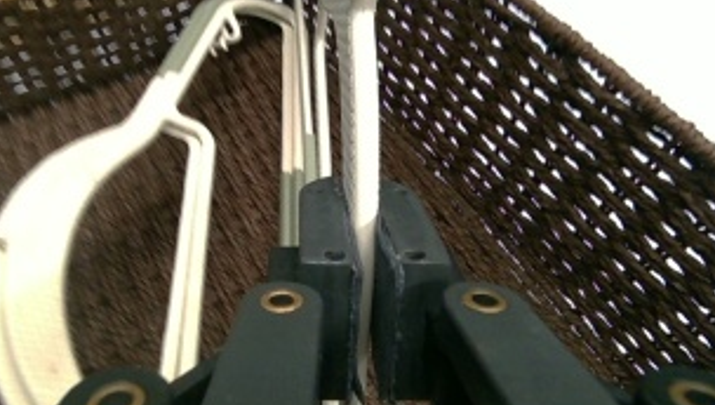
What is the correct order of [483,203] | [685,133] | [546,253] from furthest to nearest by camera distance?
[483,203] > [546,253] > [685,133]

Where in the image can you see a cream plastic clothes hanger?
[356,85]

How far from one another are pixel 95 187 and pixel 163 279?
0.229 feet

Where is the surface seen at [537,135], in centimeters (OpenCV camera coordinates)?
(7.5, -2.9, 22.5)

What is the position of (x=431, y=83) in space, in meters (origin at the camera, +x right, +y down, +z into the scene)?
(0.038, -0.062, 0.270)

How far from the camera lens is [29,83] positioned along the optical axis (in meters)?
0.266

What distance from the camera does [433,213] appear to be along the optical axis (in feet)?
0.930

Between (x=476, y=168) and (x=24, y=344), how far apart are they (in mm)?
213

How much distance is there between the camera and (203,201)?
0.224m

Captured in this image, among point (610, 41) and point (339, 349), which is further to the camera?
point (610, 41)

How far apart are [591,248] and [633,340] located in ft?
0.149

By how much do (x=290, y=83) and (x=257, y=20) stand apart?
0.065m

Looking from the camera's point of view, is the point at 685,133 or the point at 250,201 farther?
the point at 250,201

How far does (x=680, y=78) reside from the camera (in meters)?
0.390

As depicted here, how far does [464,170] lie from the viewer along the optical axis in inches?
11.01

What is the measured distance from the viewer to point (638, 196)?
0.199m

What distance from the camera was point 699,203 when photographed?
181 mm

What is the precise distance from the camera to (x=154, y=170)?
0.884 feet
